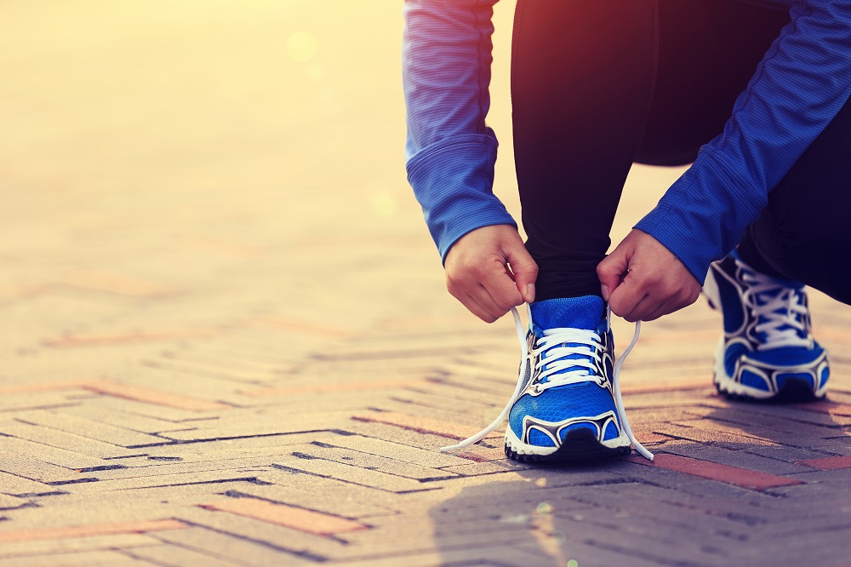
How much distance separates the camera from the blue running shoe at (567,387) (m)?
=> 1.418 metres
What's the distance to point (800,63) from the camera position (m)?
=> 1.395 metres
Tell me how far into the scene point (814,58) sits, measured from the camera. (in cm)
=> 139.3 centimetres
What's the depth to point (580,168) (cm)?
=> 142.7 centimetres
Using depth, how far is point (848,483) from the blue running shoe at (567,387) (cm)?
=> 24.6 centimetres
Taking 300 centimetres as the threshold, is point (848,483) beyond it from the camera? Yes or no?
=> no
